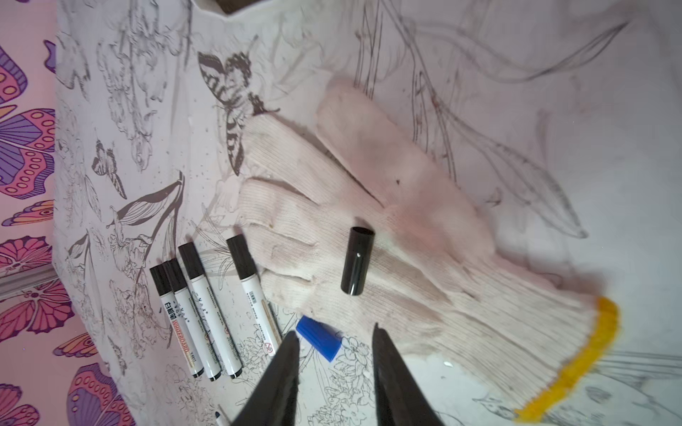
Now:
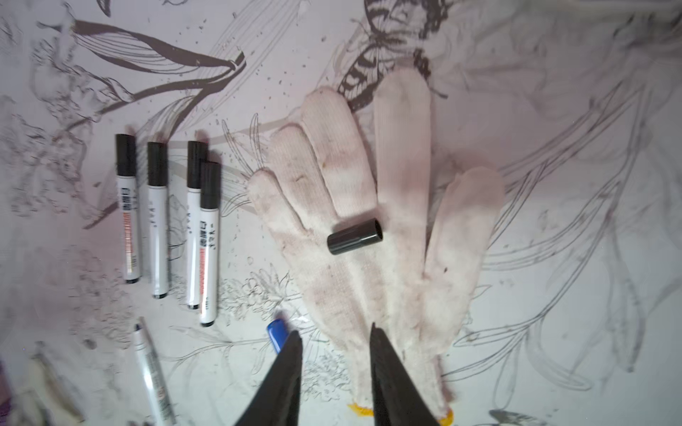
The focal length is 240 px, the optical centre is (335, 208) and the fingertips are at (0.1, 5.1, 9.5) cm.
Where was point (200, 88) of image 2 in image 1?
[174, 209]
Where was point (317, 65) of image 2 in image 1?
[212, 148]
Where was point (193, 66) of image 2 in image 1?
[165, 197]
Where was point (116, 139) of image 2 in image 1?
[150, 271]
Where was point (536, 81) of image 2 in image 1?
[318, 53]
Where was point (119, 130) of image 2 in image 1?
[154, 264]
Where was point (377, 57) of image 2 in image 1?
[234, 117]
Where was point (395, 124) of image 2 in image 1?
[273, 152]
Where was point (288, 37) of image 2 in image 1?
[192, 143]
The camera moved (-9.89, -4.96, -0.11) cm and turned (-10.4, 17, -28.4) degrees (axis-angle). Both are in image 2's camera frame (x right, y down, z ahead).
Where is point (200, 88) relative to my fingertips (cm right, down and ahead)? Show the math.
Same point in image 1: (174, 209)
Lens distortion: small
With the camera's turn undone = (174, 209) rotated by (10.4, -17, 28.4) degrees = (70, 32)
Shift in x = 70 - 200 = -130 px
Pixels from centre = 70 - 335 = -265 px
Depth = (focal length * move right - pixels from centre * move ahead) / shift = (240 * (-9.89) - (-265) * (-0.11)) / (-130) = (-2373.6 - 29.15) / (-130) = -2402.75 / (-130) = 18.5 cm
Right of the camera ≈ -10.4 cm
Down from the camera ≈ -8.6 cm
From the fingertips = (right, down, depth) - fingertips = (-10.4, -8.6, 18.5) - (0.1, 5.1, 9.5) = (-10.5, -13.7, 9.0) cm
Between the fingers? no
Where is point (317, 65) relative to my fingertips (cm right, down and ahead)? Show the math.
Same point in image 1: (212, 148)
Lens distortion: small
With the camera's turn undone = (212, 148) rotated by (10.4, -17, 28.4) degrees = (162, -10)
Shift in x = 162 - 317 = -155 px
Pixels from centre = 162 - 335 = -173 px
Depth = (focal length * move right - pixels from centre * move ahead) / shift = (240 * (-9.89) - (-173) * (-0.11)) / (-155) = (-2373.6 - 19.03) / (-155) = -2392.63 / (-155) = 15.4 cm
Right of the camera ≈ -1.1 cm
Down from the camera ≈ -8.6 cm
From the fingertips = (right, down, depth) - fingertips = (-1.1, -8.6, 15.4) - (0.1, 5.1, 9.5) = (-1.2, -13.7, 5.9) cm
Between the fingers? no
